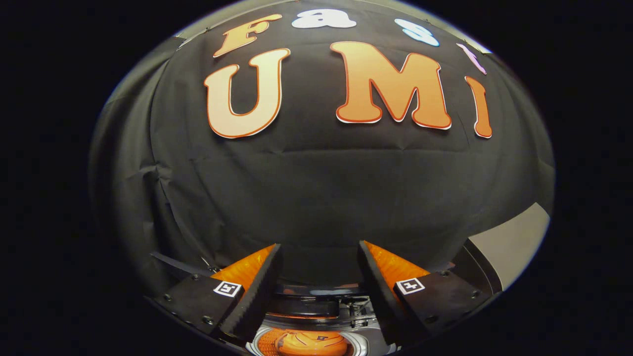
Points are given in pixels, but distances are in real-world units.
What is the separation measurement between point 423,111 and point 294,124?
0.384m

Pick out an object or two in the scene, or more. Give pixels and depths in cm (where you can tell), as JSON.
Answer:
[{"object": "light grey panel", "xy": [514, 240]}, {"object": "black cloth wall", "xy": [321, 198], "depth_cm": 49.7}, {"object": "thin dark strip", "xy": [175, 264]}]

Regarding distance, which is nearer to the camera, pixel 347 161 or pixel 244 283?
pixel 244 283

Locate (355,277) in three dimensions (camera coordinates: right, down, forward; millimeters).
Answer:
(164, 511, 648)

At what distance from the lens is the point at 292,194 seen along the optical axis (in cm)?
50.1

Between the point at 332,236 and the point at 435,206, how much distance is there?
0.399 m

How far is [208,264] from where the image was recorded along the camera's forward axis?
0.611 m

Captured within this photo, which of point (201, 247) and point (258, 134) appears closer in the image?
point (258, 134)

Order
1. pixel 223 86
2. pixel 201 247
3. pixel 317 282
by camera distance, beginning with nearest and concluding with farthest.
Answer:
pixel 223 86, pixel 201 247, pixel 317 282

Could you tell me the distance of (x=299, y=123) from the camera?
1.355 ft

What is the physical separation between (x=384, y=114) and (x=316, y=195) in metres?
0.336

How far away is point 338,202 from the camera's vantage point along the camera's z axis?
49.9 cm

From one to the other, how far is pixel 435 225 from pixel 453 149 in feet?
1.115

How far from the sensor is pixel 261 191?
1.675 feet

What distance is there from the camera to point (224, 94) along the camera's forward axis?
381 mm

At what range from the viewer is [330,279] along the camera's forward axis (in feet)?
2.188

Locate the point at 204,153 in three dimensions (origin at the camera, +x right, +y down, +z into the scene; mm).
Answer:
(-432, -134, 478)

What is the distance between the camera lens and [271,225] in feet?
1.845
